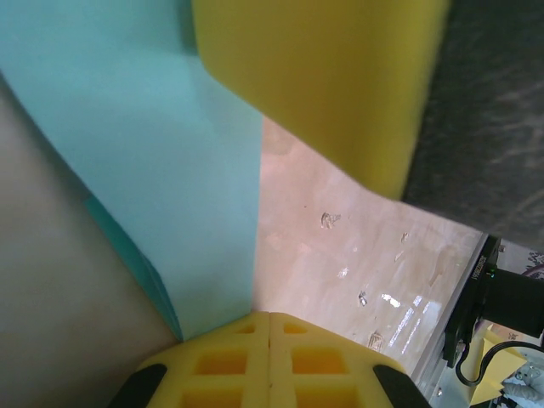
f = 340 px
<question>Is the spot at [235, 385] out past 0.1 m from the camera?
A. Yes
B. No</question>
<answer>B. No</answer>
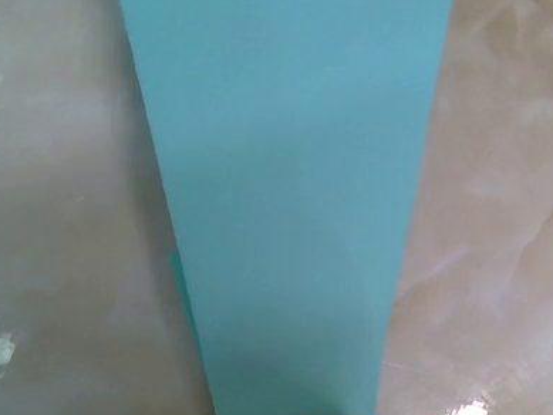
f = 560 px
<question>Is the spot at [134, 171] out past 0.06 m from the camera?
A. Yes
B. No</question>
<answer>A. Yes</answer>
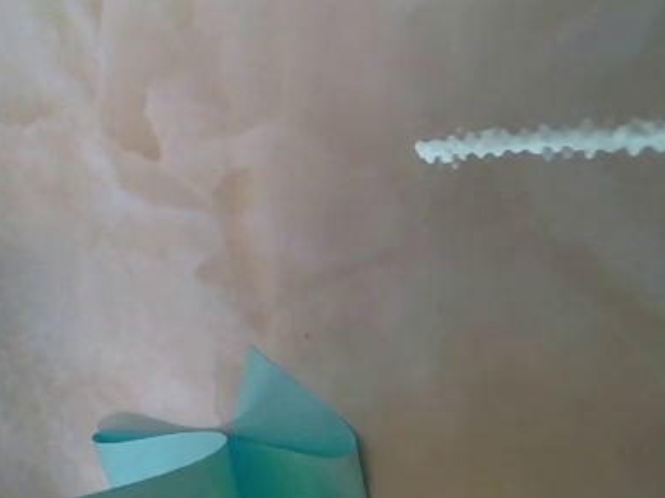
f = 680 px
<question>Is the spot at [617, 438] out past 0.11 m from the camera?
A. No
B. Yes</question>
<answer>A. No</answer>
